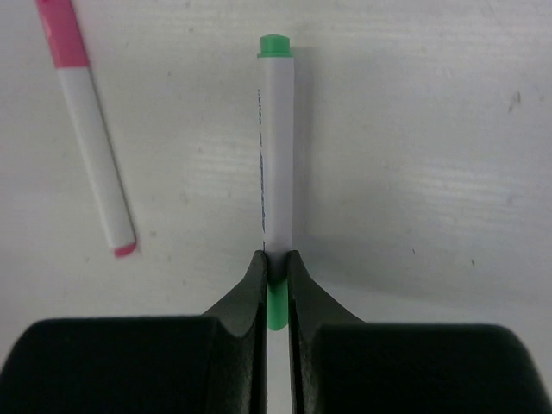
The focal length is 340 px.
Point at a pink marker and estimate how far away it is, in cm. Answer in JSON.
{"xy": [58, 17], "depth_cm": 13.8}
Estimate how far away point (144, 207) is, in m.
0.172
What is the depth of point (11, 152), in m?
0.175
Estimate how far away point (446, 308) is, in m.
0.159
